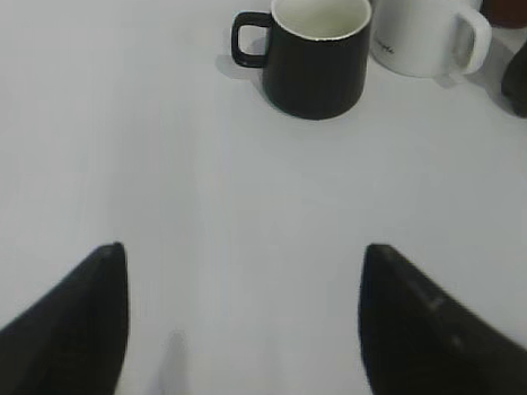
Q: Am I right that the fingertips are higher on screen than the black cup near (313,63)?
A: no
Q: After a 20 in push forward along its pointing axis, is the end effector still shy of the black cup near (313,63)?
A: no
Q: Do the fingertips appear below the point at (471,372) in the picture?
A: no
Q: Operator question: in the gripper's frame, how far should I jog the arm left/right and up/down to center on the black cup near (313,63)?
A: right by 2.4 in; down by 1.2 in
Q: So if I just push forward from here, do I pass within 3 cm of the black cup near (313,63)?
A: no
